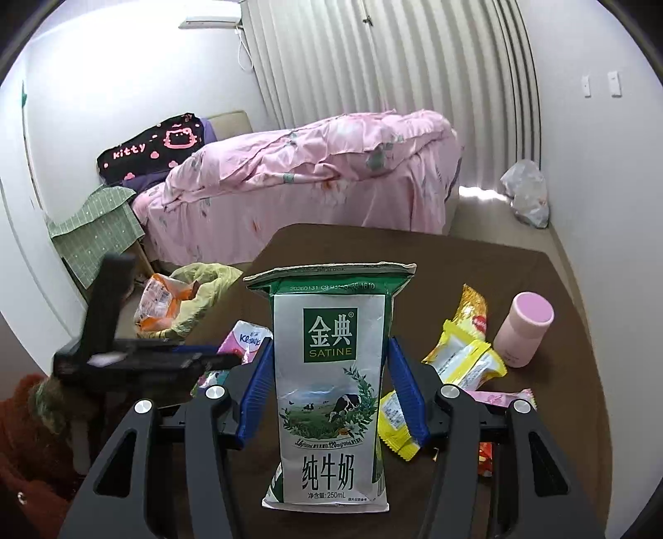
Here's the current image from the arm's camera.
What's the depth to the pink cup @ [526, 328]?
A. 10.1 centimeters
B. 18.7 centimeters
B. 18.7 centimeters
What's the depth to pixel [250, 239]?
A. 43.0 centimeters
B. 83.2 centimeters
B. 83.2 centimeters
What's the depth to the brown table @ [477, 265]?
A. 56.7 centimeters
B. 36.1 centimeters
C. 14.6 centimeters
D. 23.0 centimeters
B. 36.1 centimeters
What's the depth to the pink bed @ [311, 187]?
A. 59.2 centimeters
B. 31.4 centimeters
A. 59.2 centimeters
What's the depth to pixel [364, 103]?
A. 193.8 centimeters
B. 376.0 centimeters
A. 193.8 centimeters
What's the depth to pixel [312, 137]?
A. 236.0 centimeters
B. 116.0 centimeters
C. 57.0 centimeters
C. 57.0 centimeters
